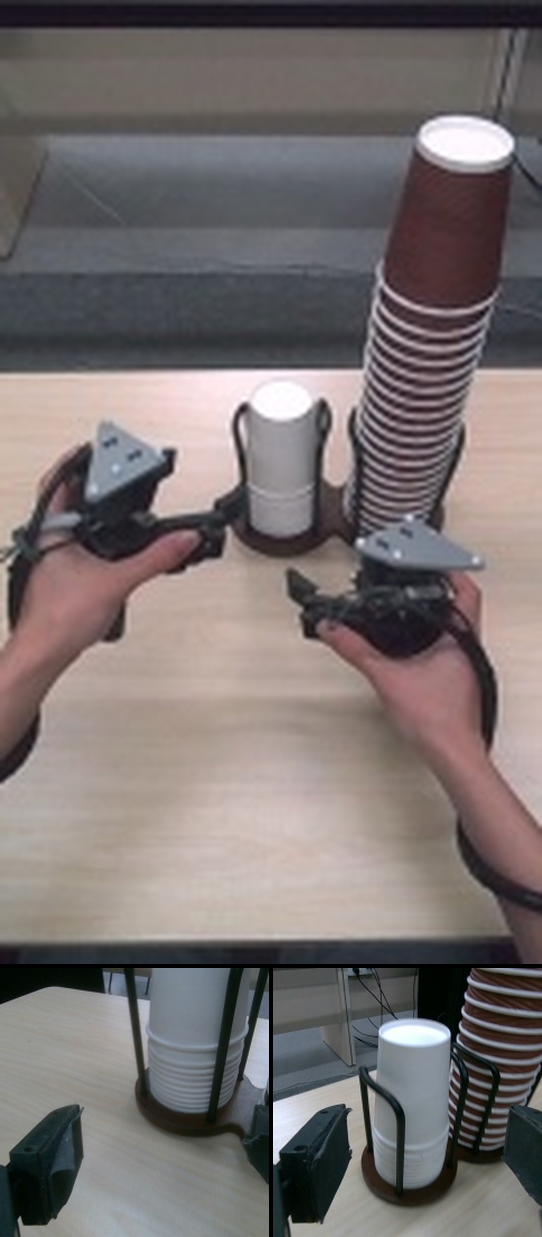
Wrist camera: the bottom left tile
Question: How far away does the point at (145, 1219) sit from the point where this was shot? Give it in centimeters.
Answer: roughly 15 cm

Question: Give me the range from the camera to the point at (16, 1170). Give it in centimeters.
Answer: roughly 6 cm

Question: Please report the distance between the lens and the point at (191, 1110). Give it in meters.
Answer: roughly 0.20 m

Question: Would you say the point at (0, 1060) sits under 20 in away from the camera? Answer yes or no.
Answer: yes

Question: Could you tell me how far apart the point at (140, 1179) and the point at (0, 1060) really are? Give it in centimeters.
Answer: roughly 25 cm

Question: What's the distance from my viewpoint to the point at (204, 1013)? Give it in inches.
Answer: roughly 6 in

